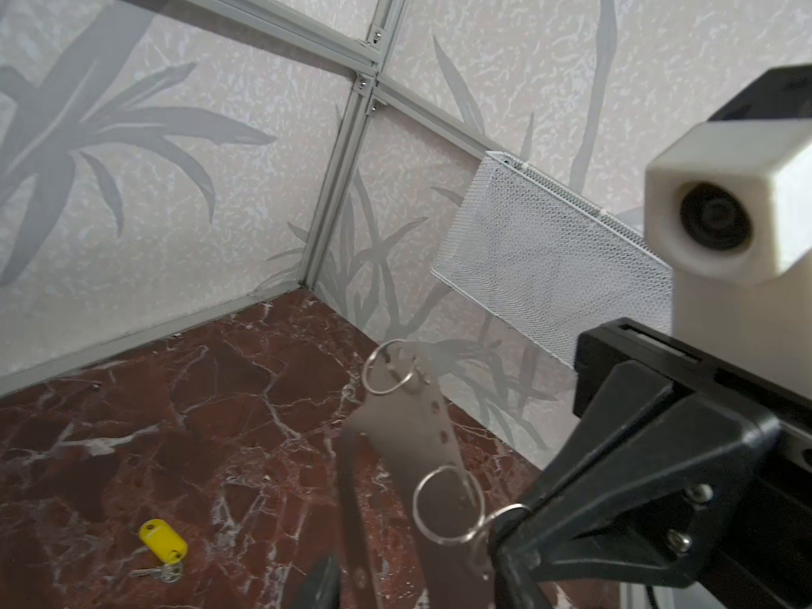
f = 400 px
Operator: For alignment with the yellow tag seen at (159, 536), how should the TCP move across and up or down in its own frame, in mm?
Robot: Left: 239mm, down: 224mm
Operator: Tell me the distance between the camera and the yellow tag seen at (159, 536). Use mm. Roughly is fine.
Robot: Approx. 370mm
